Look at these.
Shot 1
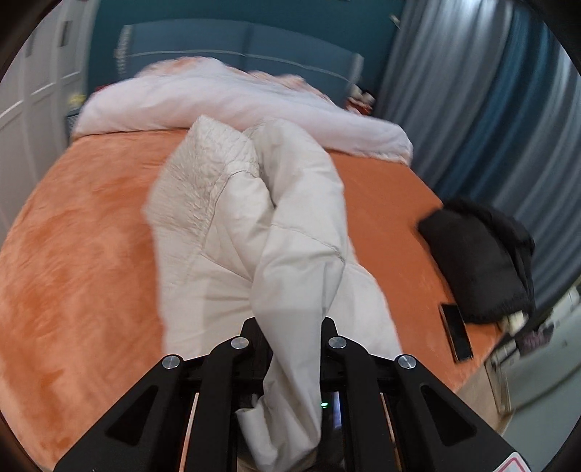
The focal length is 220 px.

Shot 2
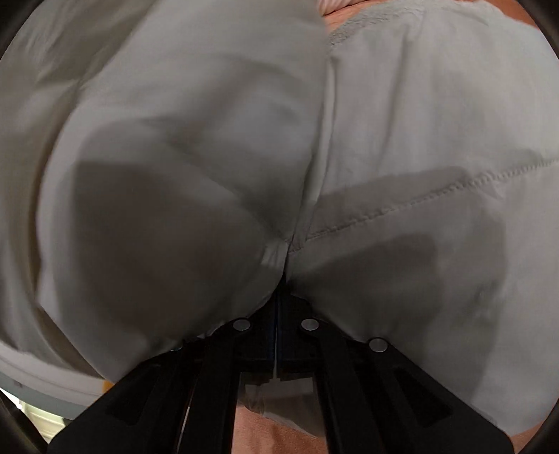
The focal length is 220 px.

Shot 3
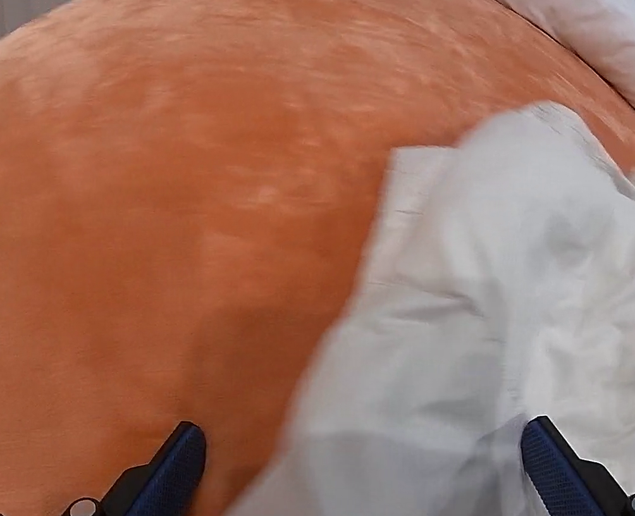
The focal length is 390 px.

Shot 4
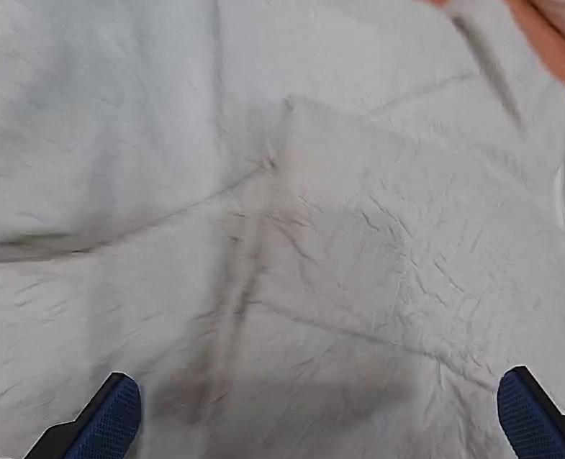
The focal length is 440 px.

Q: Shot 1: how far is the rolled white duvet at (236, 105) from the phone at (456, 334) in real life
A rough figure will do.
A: About 99 cm apart.
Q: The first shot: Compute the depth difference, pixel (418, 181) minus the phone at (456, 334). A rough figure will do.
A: It's 63 cm farther away.
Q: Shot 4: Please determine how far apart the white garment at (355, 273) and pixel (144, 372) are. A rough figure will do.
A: Roughly 9 cm in a straight line.
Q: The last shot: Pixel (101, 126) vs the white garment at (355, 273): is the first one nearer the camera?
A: yep
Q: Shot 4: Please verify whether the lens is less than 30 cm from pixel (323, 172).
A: yep
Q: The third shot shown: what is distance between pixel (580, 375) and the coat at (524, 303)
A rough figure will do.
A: Just about 5 cm.
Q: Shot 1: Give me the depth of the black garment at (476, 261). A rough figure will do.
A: Maybe 44 cm.
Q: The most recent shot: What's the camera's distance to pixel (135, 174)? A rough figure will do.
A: That's 14 cm.
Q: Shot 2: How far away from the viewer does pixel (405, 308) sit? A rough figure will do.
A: 8 cm or so.
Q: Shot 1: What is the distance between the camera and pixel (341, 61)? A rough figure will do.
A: The camera is 135 cm from pixel (341, 61).
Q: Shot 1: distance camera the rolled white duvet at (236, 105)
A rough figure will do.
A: Looks like 71 cm.
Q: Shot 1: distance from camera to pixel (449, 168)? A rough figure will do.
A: That's 120 cm.
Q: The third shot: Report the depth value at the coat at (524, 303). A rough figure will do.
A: The camera is 13 cm from the coat at (524, 303).
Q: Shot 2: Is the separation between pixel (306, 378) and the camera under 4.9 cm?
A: nope
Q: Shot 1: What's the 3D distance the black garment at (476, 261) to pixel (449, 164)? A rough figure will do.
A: It's about 112 cm.
